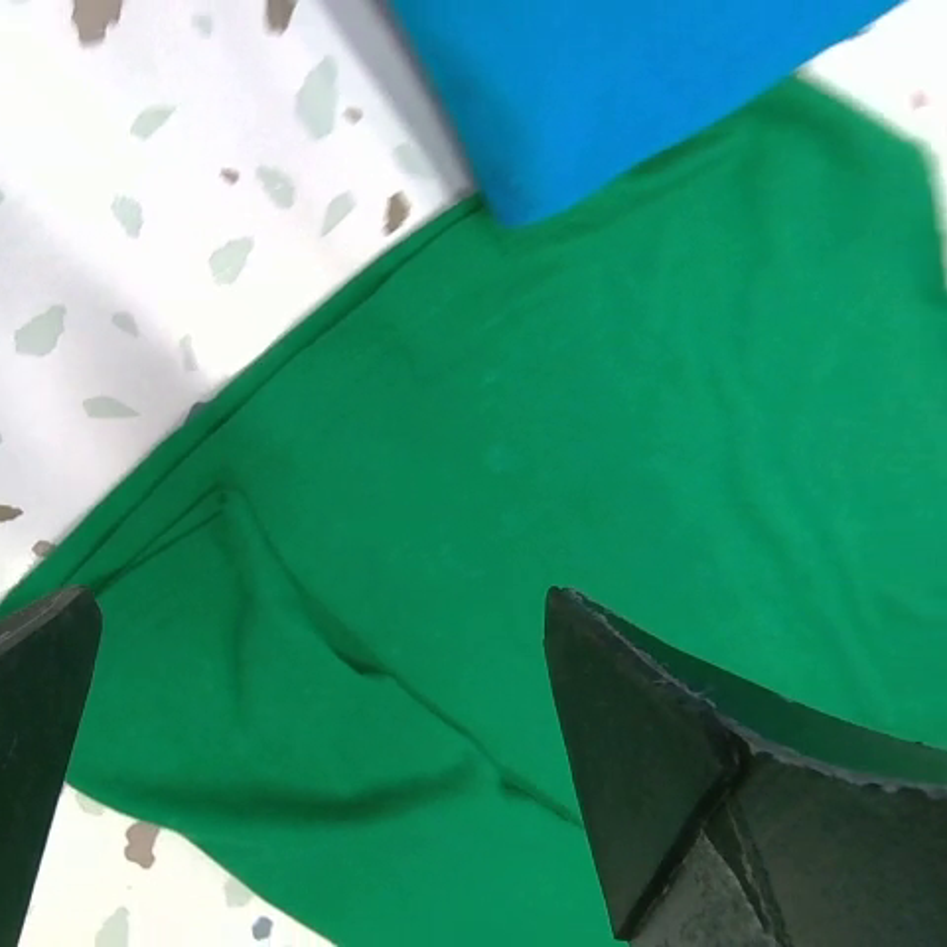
Q1. The green cloth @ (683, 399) — left of the gripper or not? (yes/no)
A1. No

Q2. Moving forward 6 cm along where it's aimed, does the hand stay short of the green cloth? (yes/no)
A2. Yes

